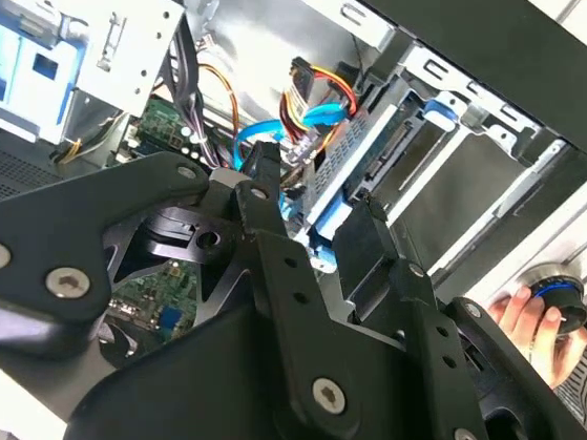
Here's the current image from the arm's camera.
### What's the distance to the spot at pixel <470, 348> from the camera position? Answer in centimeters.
11.2 centimeters.

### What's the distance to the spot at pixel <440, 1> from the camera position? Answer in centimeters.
17.4 centimeters.

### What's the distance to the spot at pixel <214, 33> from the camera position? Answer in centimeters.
34.0 centimeters.

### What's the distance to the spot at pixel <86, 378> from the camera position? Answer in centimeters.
6.1 centimeters.

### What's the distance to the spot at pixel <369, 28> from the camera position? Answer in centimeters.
18.4 centimeters.

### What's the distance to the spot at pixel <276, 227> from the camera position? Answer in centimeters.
10.6 centimeters.

